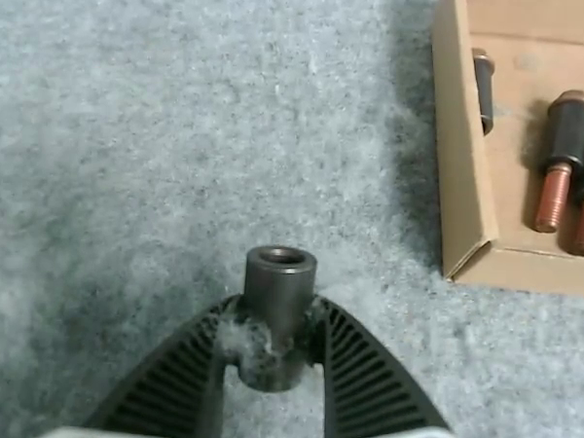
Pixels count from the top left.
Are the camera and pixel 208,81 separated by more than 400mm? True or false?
false
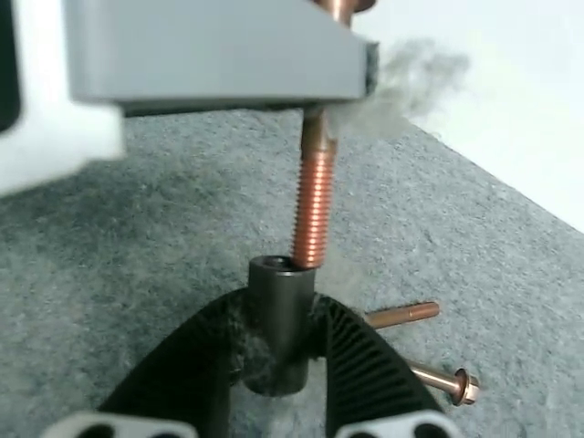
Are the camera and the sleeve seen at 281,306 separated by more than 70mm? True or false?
true
